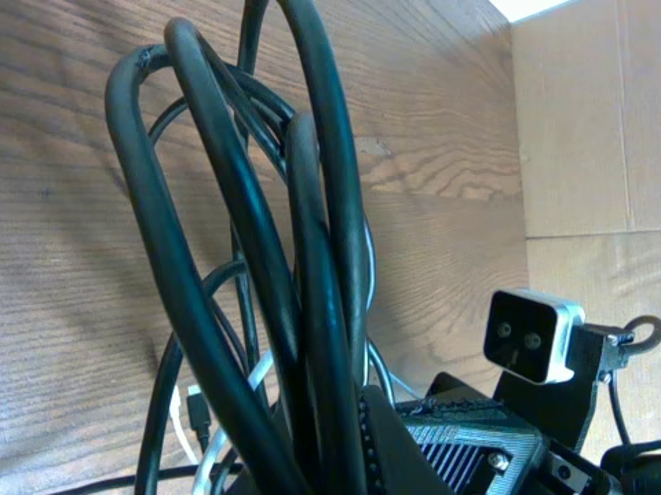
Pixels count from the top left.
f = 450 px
Is the spot at pixel [269, 259] located more distant from the camera compared to the spot at pixel [401, 340]? Return JSON. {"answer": false}
What is the direct line distance between the spot at pixel [106, 63] and the spot at pixel [401, 340]? Give it in centimeters. Return JSON. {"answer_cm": 38.0}
How far is the spot at pixel [106, 63] from where the picture was taken? Give it in centimeters. Return JSON. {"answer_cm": 26.3}
Quick one: depth of the spot at pixel [69, 246]? Give it in centimeters. Return JSON. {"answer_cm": 24.2}
